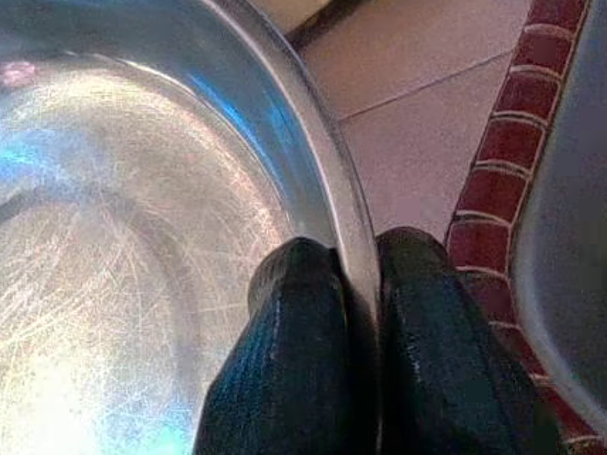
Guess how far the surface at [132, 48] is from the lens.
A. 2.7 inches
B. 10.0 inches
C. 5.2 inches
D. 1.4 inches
C
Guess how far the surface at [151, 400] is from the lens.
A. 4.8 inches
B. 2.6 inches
A
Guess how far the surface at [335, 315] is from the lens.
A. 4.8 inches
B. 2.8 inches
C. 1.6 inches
B
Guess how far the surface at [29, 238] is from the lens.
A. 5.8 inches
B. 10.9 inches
A
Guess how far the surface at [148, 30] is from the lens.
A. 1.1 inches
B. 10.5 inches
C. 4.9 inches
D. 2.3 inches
C
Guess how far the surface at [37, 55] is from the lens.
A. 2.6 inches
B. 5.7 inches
B
